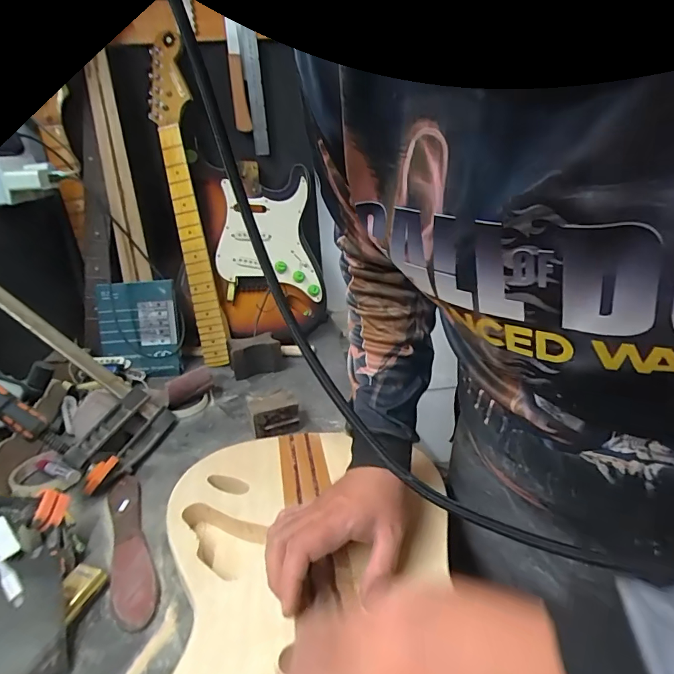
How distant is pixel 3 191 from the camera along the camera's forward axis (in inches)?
31.32

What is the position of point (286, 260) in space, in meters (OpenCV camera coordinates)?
(-0.108, -0.163, 0.959)

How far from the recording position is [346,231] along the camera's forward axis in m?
0.46

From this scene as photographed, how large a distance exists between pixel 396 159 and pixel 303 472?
0.40 m

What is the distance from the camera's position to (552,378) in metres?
0.25

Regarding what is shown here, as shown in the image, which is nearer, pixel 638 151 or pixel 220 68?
pixel 638 151

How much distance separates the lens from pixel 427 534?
0.44 metres

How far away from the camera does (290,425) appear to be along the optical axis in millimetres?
676

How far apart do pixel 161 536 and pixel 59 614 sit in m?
0.12

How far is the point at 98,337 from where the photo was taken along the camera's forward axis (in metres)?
0.90

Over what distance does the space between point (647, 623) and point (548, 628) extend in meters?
0.05

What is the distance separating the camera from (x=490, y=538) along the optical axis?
488mm

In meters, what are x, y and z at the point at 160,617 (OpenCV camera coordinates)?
(-0.167, 0.265, 0.424)

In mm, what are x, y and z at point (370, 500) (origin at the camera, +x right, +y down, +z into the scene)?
(32, 153, 420)

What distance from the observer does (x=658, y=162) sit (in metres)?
0.17

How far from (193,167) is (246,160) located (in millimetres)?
125

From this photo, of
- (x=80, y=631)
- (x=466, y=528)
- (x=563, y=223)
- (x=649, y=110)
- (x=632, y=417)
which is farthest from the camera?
(x=466, y=528)

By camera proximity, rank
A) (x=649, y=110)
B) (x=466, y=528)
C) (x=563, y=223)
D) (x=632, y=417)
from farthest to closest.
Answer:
(x=466, y=528) > (x=632, y=417) > (x=563, y=223) > (x=649, y=110)

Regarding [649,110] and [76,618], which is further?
[76,618]

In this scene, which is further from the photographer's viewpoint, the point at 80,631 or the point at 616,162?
the point at 80,631

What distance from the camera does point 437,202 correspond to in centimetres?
25.2

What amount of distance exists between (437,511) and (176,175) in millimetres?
791

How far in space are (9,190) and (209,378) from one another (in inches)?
20.04
